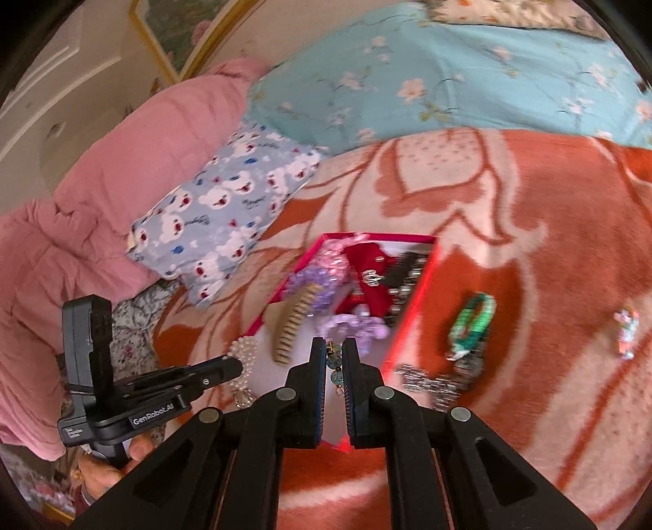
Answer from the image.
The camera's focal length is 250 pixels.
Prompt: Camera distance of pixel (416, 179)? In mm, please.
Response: 451 mm

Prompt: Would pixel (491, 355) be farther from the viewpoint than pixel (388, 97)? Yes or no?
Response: no

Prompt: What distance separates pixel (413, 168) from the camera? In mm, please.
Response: 470 mm

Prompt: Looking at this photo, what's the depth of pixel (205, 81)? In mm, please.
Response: 569 mm

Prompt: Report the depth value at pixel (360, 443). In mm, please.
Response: 67 mm

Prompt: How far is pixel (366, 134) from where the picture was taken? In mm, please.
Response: 556 mm

